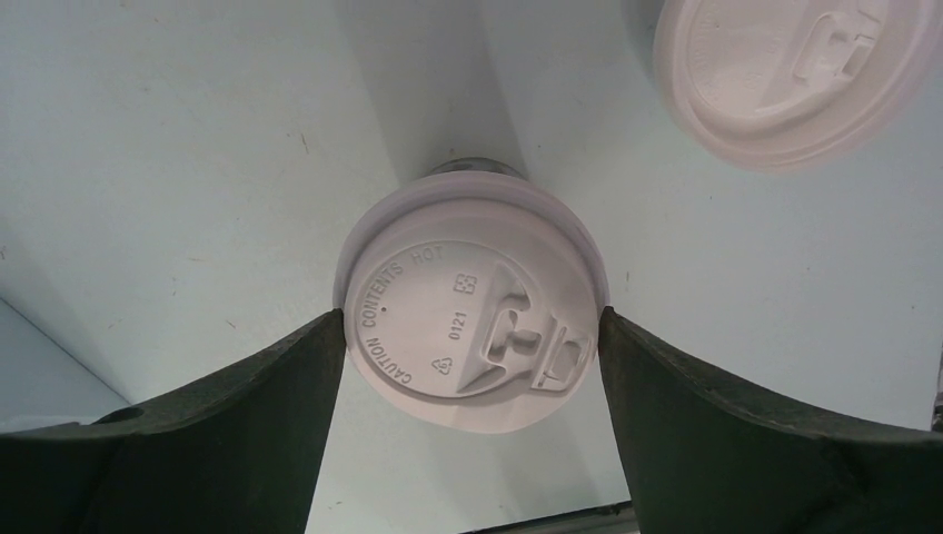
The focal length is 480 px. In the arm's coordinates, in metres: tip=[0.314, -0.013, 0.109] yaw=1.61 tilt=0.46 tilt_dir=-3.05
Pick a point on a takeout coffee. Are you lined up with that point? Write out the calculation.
Takeout coffee: pixel (473, 305)
Going straight down, the gripper lands at: (470, 321)
Error right in the picture ≈ 0.000 m
Error up in the picture ≈ 0.008 m
Picture right, in the arm's axes = (cos(yaw), sin(yaw)) = (cos(1.61), sin(1.61)) = (-0.039, 0.999)
Picture up, in the arm's axes = (-sin(yaw), cos(yaw)) = (-0.999, -0.039)
Move = error right × picture right + error up × picture up = 0.000 × (-0.039, 0.999) + 0.008 × (-0.999, -0.039) = (-0.008, 0.000) m
New position = tip + move = (0.314, -0.013) + (-0.008, 0.000) = (0.306, -0.013) m
Length of the move = √((-0.008)² + 0.000²) = 0.008 m
Lined up (within 0.02 m)? 0.008 < 0.02, so yes
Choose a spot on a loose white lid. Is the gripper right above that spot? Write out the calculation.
Loose white lid: pixel (788, 72)
Going straight down, the gripper lands at: (470, 321)
Error right in the picture ≈ 0.123 m
Error up in the picture ≈ 0.070 m
Picture right, in the arm's axes = (cos(yaw), sin(yaw)) = (cos(1.61), sin(1.61)) = (-0.039, 0.999)
Picture up, in the arm's axes = (-sin(yaw), cos(yaw)) = (-0.999, -0.039)
Move = error right × picture right + error up × picture up = 0.123 × (-0.039, 0.999) + 0.070 × (-0.999, -0.039) = (-0.075, 0.120) m
New position = tip + move = (0.314, -0.013) + (-0.075, 0.120) = (0.239, 0.107) m
Length of the move = √((-0.075)² + 0.120²) = 0.142 m
Lined up (within 0.02 m)? 0.142 ≥ 0.02, so no
